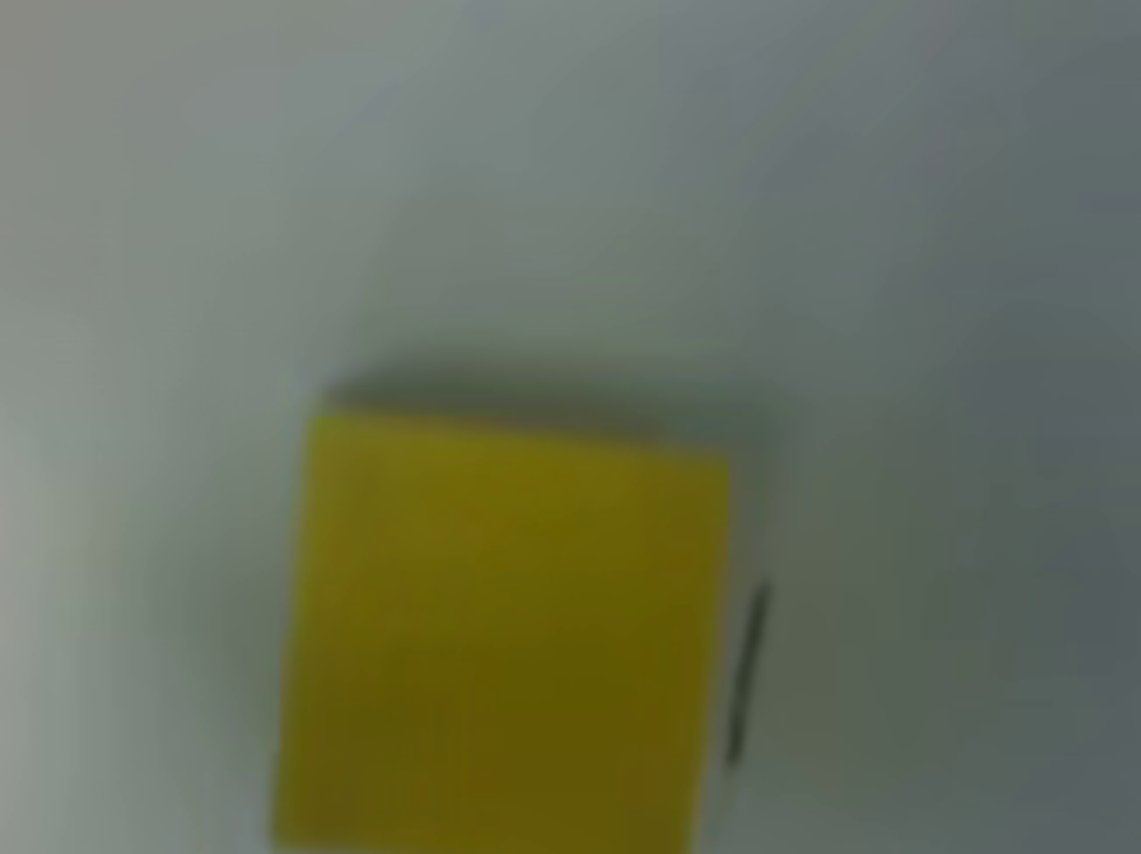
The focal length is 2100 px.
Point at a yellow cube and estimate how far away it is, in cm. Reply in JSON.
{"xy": [505, 649], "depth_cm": 19.2}
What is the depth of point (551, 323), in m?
0.226
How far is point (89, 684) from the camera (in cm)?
22.7
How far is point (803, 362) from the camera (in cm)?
22.8
